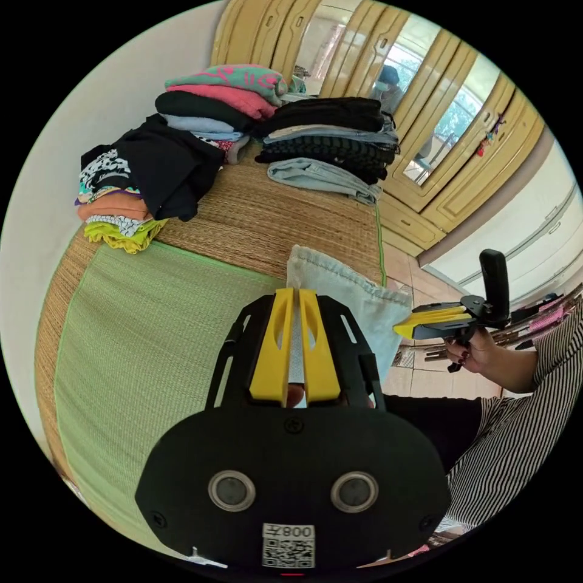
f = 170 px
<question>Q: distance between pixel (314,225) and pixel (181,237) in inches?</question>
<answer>14.6</answer>
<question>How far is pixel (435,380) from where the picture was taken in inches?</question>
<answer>43.1</answer>
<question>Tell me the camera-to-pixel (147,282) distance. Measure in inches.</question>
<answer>12.5</answer>
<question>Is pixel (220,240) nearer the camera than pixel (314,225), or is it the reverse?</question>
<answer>pixel (220,240)</answer>
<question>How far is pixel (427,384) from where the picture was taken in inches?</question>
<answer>41.9</answer>
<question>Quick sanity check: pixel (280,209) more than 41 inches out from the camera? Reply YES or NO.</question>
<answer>NO</answer>
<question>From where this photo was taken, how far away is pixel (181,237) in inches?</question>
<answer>14.9</answer>
